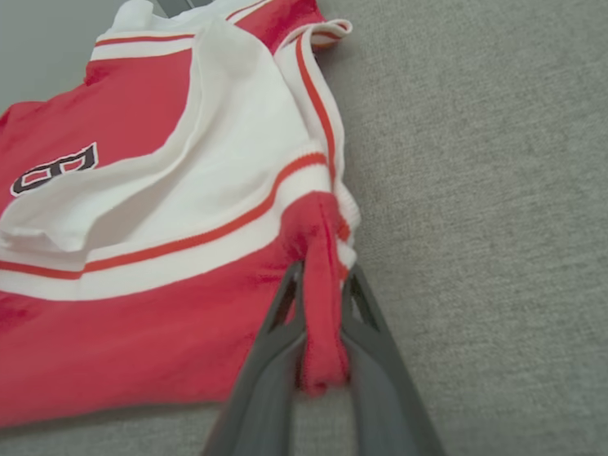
Which one is closer to the lens, pixel (x=508, y=193) or pixel (x=579, y=410), in this image?

Pixel (x=579, y=410).

What depth would a depth sensor at the camera report for pixel (x=390, y=294) in mm?

~118 millimetres.

How far off is pixel (x=246, y=99) from whoever took this picture in mm?

~156 millimetres.

